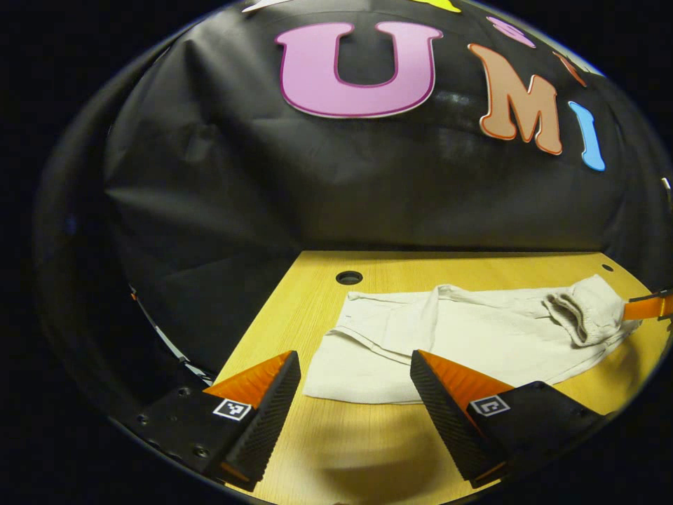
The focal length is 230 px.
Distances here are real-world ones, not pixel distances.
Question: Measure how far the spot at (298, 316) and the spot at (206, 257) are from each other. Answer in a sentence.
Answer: Between the spot at (298, 316) and the spot at (206, 257), the distance is 30.4 centimetres.

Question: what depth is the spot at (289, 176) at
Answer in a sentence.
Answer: Seen from the camera, the spot at (289, 176) lies at a depth of 39.3 centimetres.

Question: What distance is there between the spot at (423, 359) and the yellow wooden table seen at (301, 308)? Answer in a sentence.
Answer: As the crow flies, the spot at (423, 359) to the yellow wooden table seen at (301, 308) is 26.3 centimetres.

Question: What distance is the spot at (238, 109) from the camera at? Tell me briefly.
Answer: The spot at (238, 109) is at a depth of 30.7 centimetres.

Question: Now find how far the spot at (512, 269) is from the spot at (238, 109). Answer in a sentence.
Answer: The distance of the spot at (238, 109) from the spot at (512, 269) is about 70.3 centimetres.

